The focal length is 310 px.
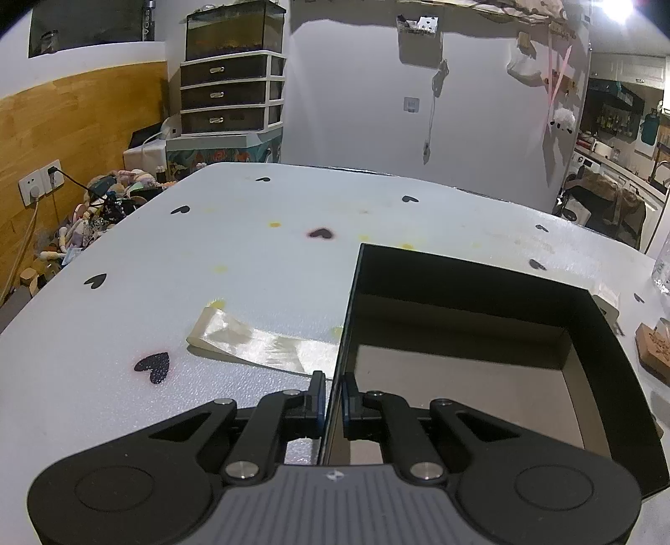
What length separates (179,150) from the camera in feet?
2.86

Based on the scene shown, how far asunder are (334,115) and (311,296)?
1.02 meters

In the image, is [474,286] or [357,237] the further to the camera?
[357,237]

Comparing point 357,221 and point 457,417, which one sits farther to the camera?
point 357,221

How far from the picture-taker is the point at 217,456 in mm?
71

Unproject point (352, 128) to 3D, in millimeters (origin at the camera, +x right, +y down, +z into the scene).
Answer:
(68, -662, 1031)

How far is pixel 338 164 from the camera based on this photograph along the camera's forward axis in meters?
1.12

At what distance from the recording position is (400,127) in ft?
3.26

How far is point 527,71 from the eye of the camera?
71.1 cm

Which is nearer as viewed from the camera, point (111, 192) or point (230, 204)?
point (230, 204)

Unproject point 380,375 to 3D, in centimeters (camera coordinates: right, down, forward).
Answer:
(3.2, 4.8, 21.0)

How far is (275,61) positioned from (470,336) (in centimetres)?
106.7

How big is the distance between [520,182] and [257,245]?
112.4cm

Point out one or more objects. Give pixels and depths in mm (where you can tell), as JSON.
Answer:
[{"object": "white counter", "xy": [235, 252], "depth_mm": 323}, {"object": "black box", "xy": [603, 331]}]

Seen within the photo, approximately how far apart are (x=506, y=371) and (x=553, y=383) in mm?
48

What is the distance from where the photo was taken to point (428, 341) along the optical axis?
9.28 inches

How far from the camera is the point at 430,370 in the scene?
215 mm

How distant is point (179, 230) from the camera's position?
357 mm
